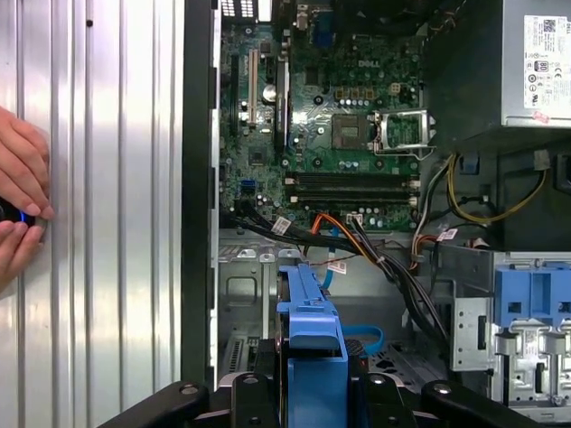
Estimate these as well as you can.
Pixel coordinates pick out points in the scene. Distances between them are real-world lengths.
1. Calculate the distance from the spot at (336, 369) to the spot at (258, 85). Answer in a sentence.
In the real scene, the spot at (336, 369) and the spot at (258, 85) are separated by 14.4 inches, point to point.
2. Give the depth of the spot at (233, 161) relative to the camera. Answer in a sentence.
The distance between the camera and the spot at (233, 161) comes out to 16.7 inches.
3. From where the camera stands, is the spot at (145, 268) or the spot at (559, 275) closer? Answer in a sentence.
The nearer to the camera, of the spot at (145, 268) and the spot at (559, 275), is the spot at (559, 275).
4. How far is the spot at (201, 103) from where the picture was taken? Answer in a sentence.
The spot at (201, 103) is at a depth of 10.5 inches.
